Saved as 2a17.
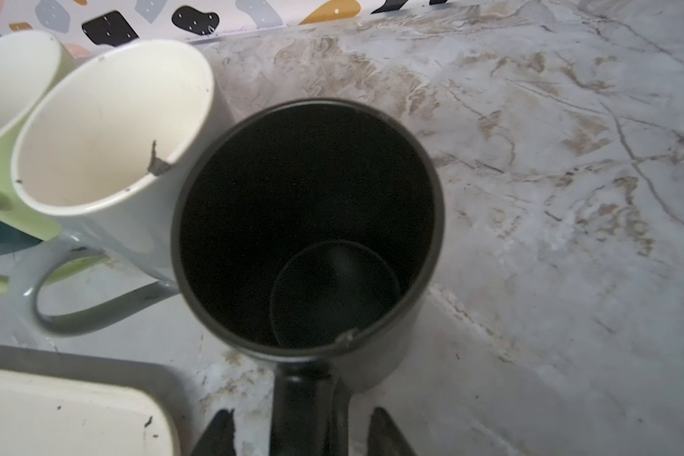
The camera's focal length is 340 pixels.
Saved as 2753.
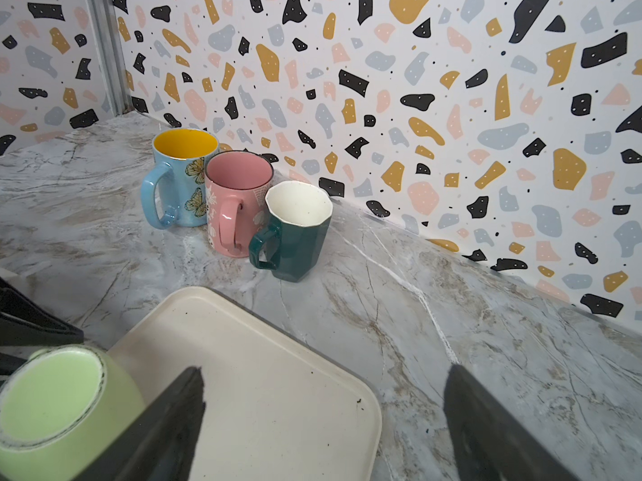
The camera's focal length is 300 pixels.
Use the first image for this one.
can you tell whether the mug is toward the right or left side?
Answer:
left
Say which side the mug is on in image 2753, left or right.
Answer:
left
